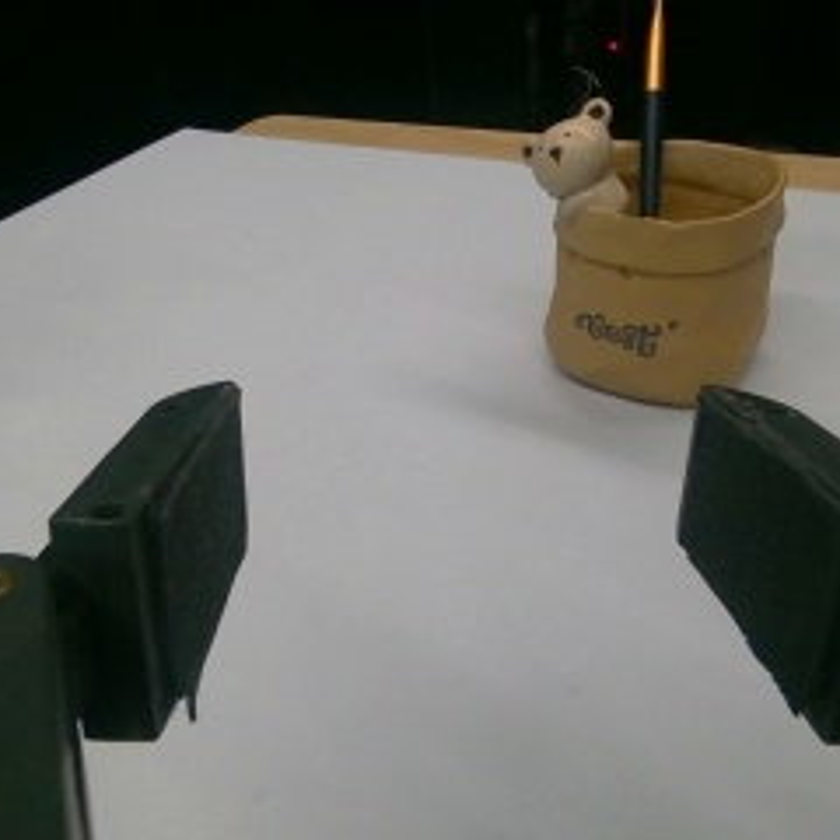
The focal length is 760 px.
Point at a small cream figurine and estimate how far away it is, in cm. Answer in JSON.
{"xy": [568, 155], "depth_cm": 25.2}
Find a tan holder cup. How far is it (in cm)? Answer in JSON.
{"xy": [656, 323], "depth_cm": 26.5}
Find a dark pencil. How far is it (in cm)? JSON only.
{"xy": [649, 180], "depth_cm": 28.0}
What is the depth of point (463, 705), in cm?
21.1
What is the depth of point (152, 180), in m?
0.595
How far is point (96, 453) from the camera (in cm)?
33.0
